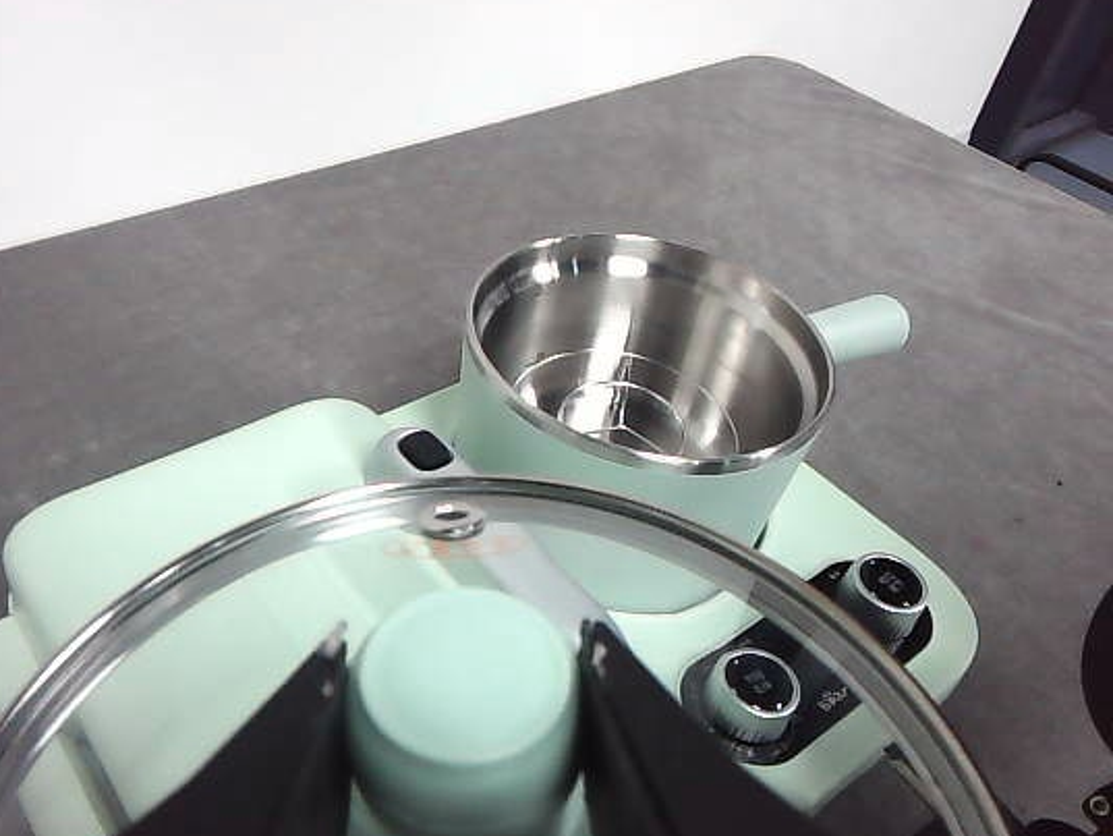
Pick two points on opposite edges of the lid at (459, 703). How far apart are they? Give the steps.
Actual span: about 14.5 cm
Edge pixels: (13, 703), (931, 703)
Span in the image = 931 - 13 = 918 px
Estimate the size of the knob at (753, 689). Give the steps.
Actual span: about 3.6 cm
Edge pixels: (730, 737), (772, 653)
Span in the image = sqrt((772 - 730)^2 + (737 - 653)^2) = 94 px
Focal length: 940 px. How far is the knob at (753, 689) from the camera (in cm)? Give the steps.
Distance = focal length * actual span / span in the image = 940 * 3.6 / 94 = 36.0 cm
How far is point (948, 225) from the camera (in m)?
0.79
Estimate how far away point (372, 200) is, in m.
0.73
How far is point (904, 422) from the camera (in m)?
0.60
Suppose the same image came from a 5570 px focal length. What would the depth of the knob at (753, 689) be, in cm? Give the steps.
Distance = focal length * actual span / span in the image = 5570 * 3.6 / 94 = 213.3 cm
